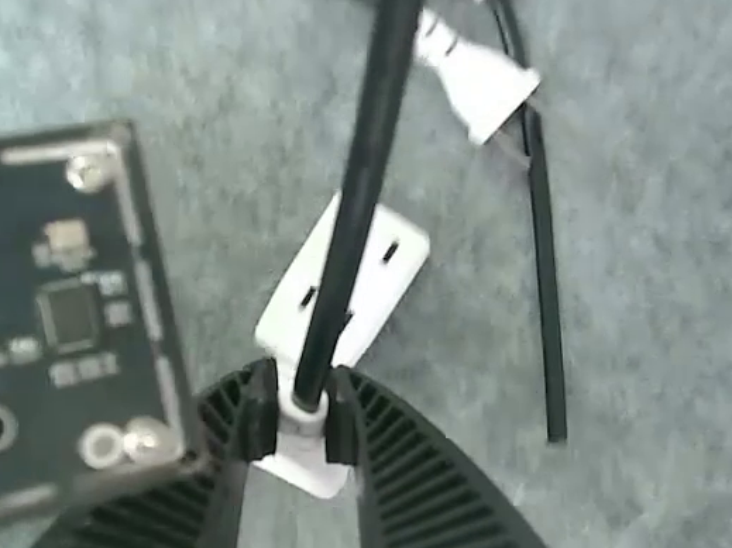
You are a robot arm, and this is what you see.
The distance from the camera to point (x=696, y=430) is twenty centimetres.
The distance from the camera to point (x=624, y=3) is twenty-one centimetres.
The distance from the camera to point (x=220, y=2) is twenty centimetres.
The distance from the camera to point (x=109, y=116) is twenty centimetres.
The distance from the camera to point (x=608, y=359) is twenty centimetres.
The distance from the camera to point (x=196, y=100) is twenty centimetres.
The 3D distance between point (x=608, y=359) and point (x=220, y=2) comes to sixteen centimetres.
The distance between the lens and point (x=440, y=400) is twenty centimetres.
